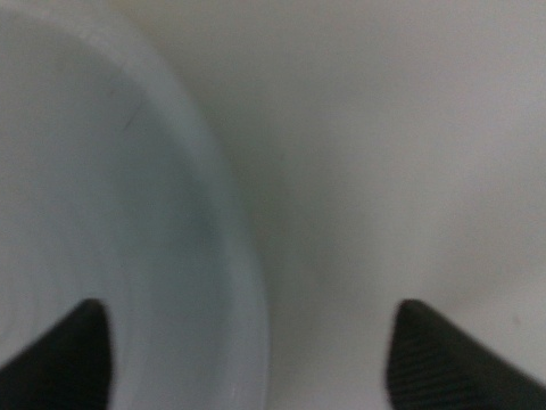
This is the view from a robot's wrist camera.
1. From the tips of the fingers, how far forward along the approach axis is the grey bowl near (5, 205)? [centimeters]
approx. 5.6 cm
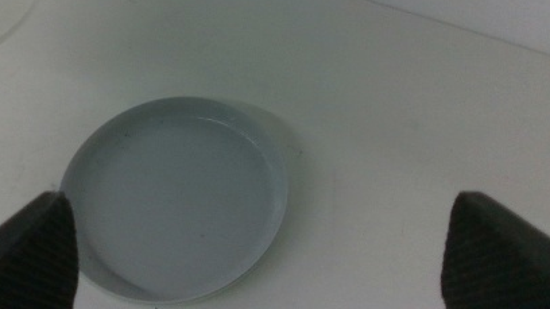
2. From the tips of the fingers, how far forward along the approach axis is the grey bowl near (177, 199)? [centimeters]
approx. 34.1 cm
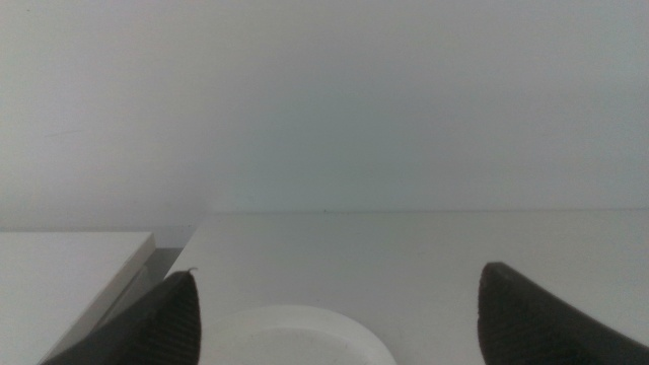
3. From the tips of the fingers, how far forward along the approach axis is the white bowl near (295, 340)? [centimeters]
approx. 23.2 cm
